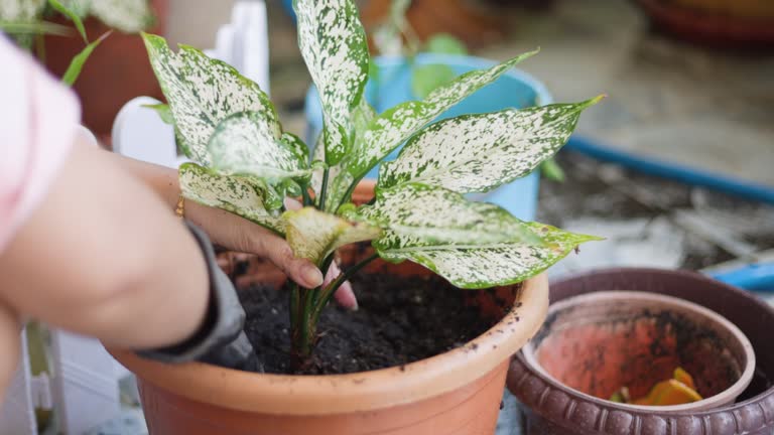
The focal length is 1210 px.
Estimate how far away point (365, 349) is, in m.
0.976
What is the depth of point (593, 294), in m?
1.132
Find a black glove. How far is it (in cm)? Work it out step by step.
Position in the image: (215, 324)
Endpoints: (206, 235), (213, 364)
Apparent span = √((213 − 206)² + (364 − 235)²) = 129 px
Actual span ≈ 8.4 cm
Distance from the camera = focal length × actual span / apparent span = 1210 × 8.4 / 129 = 78.8 cm
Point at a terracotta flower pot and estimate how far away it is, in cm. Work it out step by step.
Position in the image: (353, 396)
Endpoints: (144, 411), (534, 332)
Apparent span = √((534 − 144)² + (411 − 332)²) = 398 px
Actual span ≈ 27.4 cm
Distance from the camera = focal length × actual span / apparent span = 1210 × 27.4 / 398 = 83.3 cm
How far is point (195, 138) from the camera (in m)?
0.883
